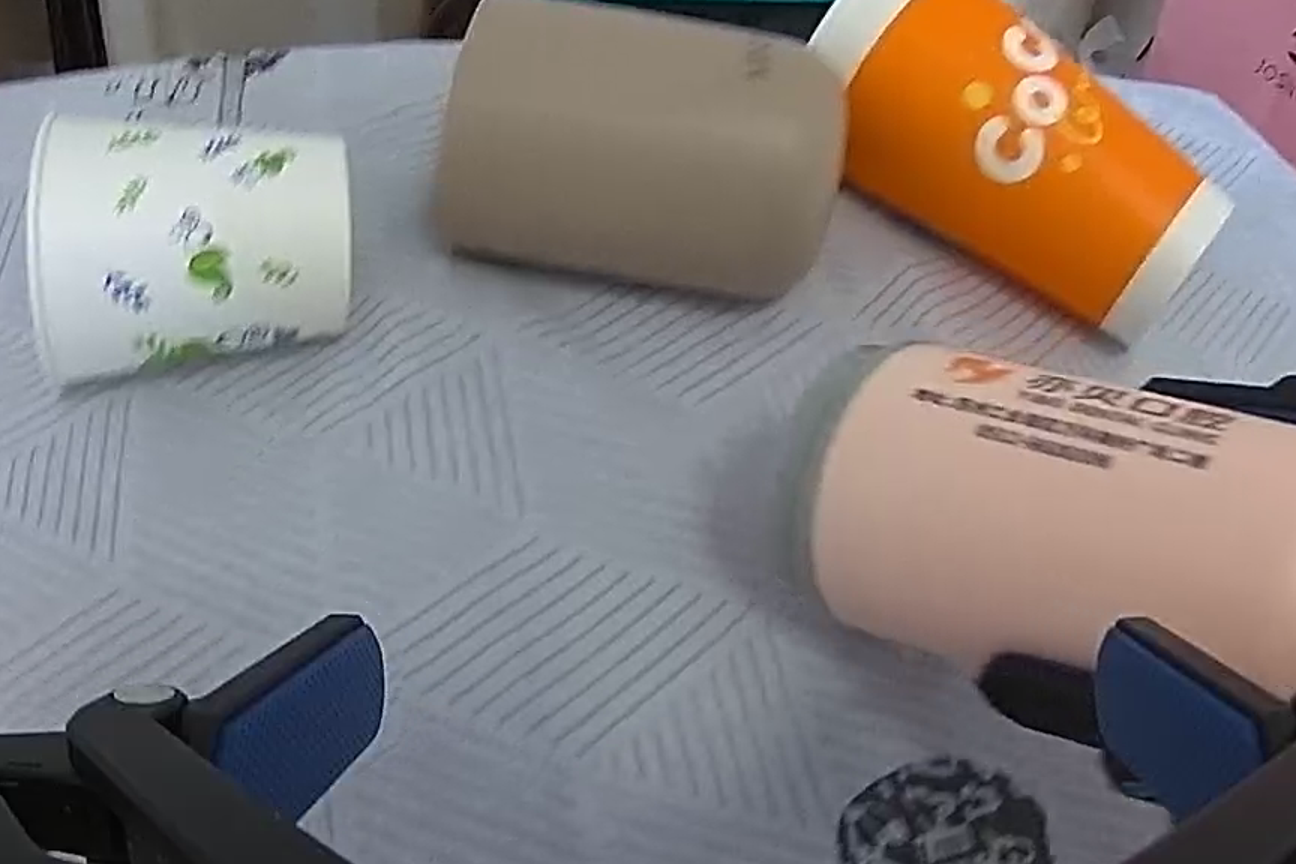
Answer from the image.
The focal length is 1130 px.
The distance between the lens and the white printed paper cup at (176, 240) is 0.240 metres.
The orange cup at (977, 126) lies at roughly 0.332 metres from the camera.
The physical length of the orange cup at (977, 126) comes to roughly 0.138 metres.
